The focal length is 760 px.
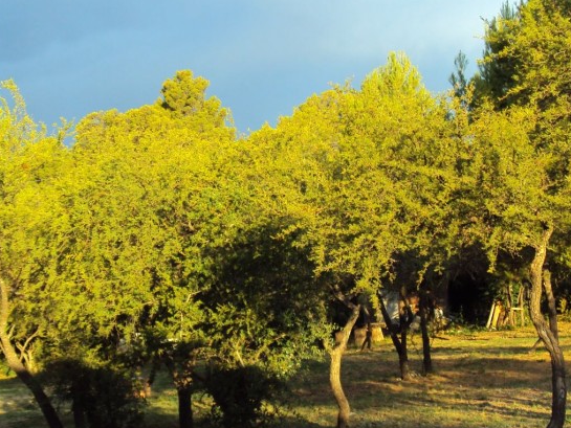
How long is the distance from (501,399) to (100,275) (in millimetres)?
9582

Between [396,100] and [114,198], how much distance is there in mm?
5634

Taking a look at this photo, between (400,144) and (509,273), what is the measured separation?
8.85 m

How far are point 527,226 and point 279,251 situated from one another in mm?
5205

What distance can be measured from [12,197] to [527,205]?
32.9 ft

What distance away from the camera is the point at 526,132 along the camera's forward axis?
1045cm

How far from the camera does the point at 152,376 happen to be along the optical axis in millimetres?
15244

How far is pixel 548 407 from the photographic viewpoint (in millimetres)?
15562

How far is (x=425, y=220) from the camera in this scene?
34.9 feet

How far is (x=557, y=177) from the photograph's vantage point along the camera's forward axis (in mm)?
10584

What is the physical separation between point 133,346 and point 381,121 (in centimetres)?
654

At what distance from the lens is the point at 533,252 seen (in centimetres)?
1204

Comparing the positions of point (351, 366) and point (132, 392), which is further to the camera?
point (351, 366)

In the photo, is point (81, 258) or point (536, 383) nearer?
point (81, 258)

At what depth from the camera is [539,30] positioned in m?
11.3

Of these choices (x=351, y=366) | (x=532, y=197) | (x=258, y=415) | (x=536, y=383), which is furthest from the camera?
(x=351, y=366)

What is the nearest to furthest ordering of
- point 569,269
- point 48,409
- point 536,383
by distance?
point 48,409 < point 536,383 < point 569,269

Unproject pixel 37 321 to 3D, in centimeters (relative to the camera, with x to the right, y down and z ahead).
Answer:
(-512, 223, 1555)

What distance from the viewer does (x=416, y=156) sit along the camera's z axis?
11187 mm

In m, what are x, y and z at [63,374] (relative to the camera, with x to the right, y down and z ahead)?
(-4.45, 3.21, 15.02)

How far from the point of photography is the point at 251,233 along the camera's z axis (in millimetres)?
13929

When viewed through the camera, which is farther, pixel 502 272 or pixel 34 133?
pixel 502 272

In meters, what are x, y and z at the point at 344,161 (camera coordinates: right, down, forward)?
(1.00, -0.88, 12.92)
